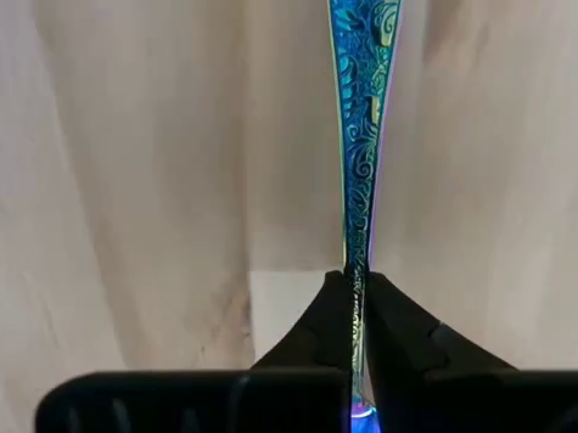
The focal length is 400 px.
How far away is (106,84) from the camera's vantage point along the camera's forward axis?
0.317 feet

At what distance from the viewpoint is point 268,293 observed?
118 millimetres

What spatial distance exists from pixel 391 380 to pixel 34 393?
0.128 meters

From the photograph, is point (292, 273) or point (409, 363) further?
point (292, 273)

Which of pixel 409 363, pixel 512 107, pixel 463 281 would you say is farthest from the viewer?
pixel 463 281

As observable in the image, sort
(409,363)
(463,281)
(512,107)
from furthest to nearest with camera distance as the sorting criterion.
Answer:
(463,281) > (512,107) > (409,363)

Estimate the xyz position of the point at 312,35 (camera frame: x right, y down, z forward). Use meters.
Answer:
(0.005, -0.040, 0.088)

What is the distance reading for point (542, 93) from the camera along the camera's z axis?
8.9 cm

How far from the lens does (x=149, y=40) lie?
3.61 inches

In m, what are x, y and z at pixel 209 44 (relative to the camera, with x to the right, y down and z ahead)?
(-0.018, -0.039, 0.091)

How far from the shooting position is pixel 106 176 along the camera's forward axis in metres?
0.106

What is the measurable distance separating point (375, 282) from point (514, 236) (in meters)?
0.044

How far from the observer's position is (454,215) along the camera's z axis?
0.104 m

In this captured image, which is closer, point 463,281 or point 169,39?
point 169,39

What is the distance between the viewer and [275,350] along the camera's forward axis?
0.064 meters

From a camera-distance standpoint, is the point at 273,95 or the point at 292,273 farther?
the point at 292,273

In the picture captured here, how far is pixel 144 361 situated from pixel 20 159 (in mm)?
70

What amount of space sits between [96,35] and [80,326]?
8.5 cm

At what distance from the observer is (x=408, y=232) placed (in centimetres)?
10.7

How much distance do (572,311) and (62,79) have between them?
0.154 meters

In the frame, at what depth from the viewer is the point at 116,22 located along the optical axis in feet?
0.298

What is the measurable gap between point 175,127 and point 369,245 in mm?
56

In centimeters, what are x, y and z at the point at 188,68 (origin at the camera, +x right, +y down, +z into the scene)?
(-2.3, -3.4, 9.4)
